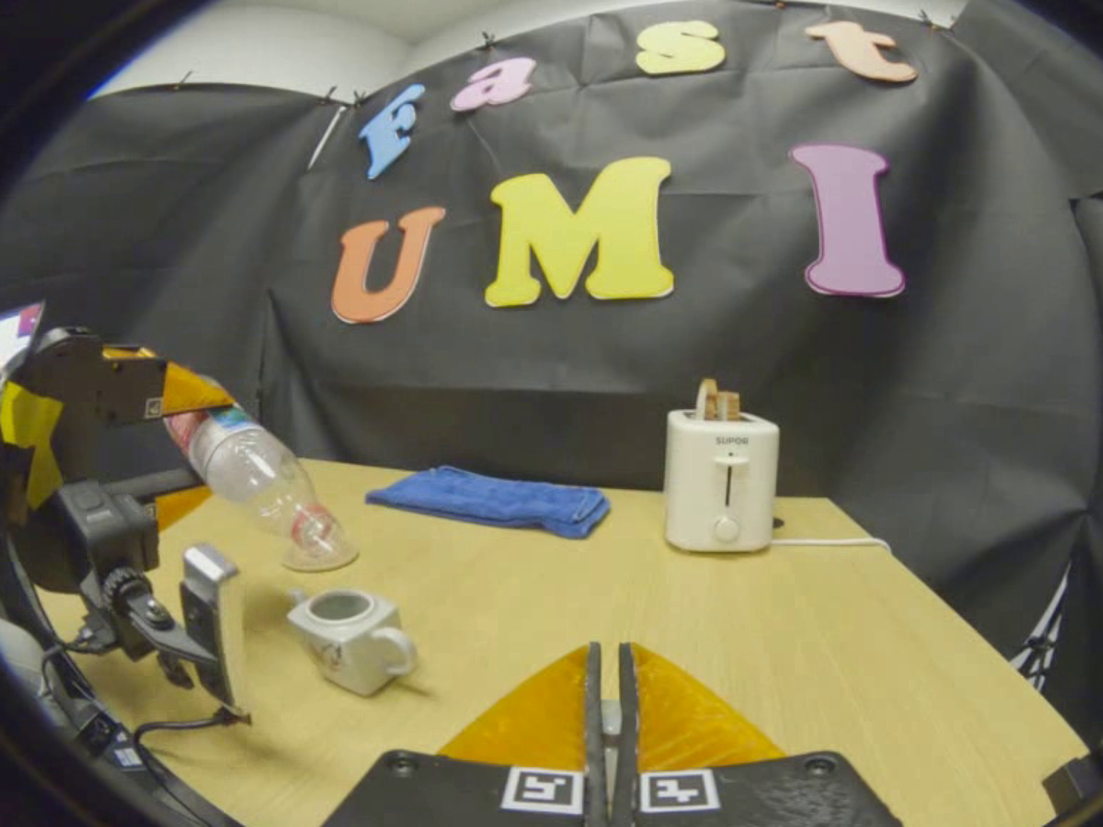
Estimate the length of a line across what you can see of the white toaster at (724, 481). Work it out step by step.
Real span ≈ 12.4 cm
Opposite edges: (664, 479), (775, 484)
Span in the image = √((775 - 664)² + (484 - 479)²) = 111 px
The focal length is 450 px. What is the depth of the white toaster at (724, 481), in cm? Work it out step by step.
Distance = focal length × real span / span in the image = 450 × 12.4 / 111 = 50.3 cm
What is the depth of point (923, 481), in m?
0.578
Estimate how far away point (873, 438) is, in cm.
61.3
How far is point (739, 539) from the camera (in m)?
0.483
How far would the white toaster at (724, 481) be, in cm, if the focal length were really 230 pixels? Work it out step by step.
Distance = focal length × real span / span in the image = 230 × 12.4 / 111 = 25.7 cm
